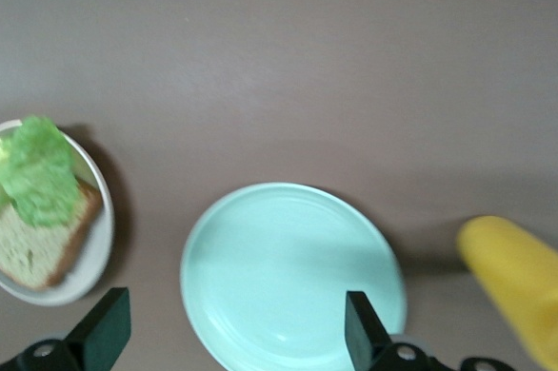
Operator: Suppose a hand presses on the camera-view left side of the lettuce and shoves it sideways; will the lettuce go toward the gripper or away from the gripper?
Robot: toward the gripper
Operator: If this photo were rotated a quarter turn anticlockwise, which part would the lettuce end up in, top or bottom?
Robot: bottom
